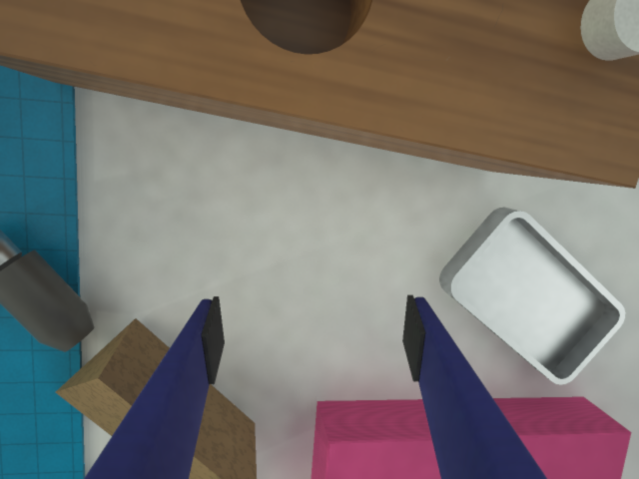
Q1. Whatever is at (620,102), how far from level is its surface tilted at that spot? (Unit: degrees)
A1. around 0°

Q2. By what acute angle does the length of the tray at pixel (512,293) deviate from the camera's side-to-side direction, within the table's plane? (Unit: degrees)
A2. around 40°

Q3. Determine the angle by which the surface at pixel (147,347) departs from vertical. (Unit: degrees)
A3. around 0°

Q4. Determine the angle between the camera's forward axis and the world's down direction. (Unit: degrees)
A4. around 15°

